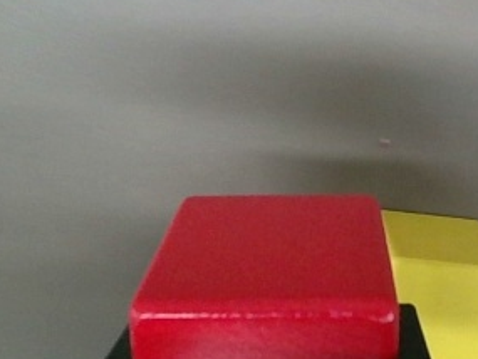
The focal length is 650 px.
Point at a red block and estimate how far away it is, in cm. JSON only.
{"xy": [265, 311], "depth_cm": 12.0}
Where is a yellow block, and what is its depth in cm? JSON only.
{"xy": [452, 269], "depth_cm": 23.6}
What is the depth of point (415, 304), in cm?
23.7
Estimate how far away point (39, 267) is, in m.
0.285
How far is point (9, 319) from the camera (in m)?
0.289
